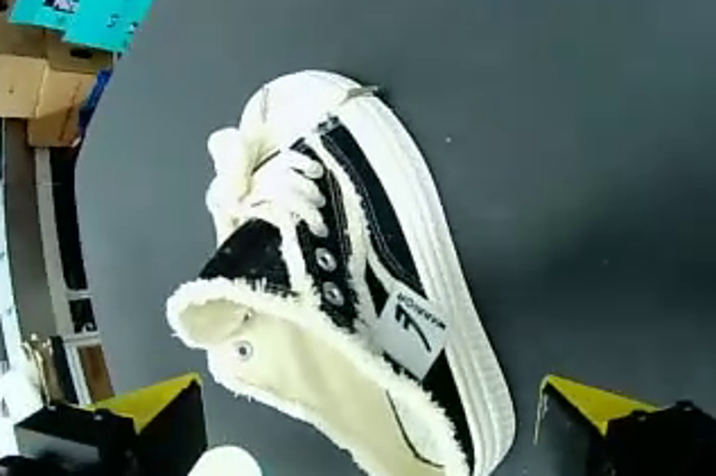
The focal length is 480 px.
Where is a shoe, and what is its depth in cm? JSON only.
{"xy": [328, 310], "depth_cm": 17.9}
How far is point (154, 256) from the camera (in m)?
0.493
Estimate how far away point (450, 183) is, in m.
0.250
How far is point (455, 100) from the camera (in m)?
0.247
